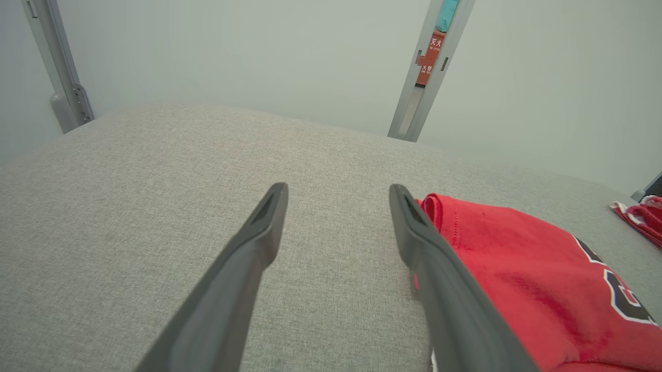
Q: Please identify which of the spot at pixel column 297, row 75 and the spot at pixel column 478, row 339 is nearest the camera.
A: The spot at pixel column 478, row 339, I think.
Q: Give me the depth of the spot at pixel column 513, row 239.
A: The depth is 219 millimeters.
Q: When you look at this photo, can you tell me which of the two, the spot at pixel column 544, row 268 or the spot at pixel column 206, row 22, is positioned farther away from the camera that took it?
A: the spot at pixel column 206, row 22
